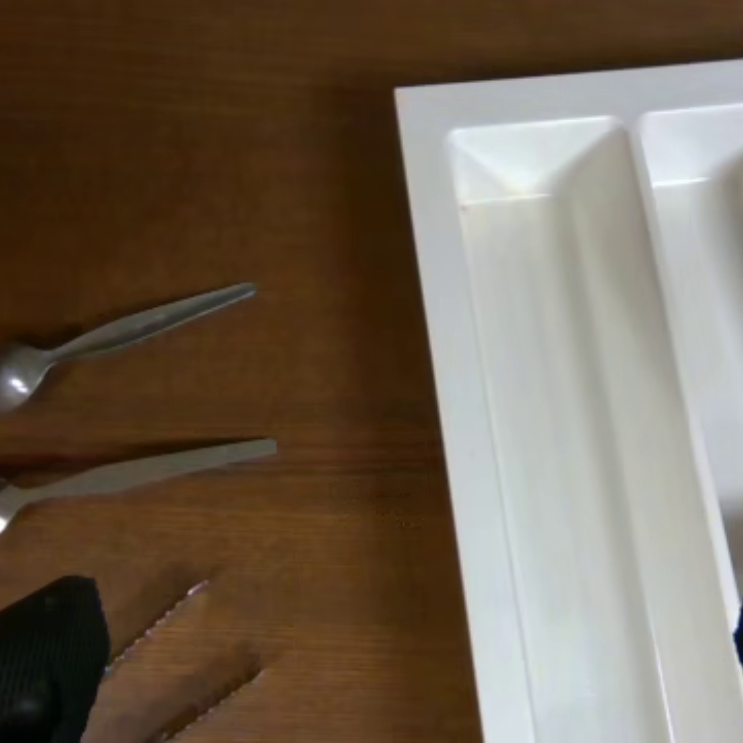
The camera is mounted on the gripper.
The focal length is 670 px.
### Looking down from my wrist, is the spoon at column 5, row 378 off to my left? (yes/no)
Yes.

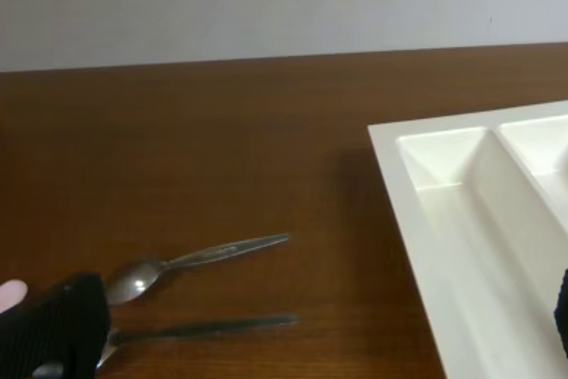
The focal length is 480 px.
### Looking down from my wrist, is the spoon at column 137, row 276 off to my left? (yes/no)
Yes.

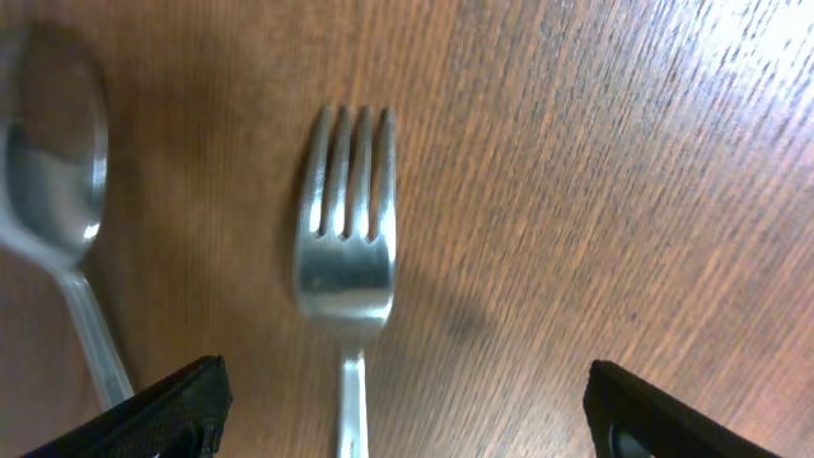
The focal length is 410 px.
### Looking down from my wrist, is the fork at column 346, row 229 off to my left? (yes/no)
Yes.

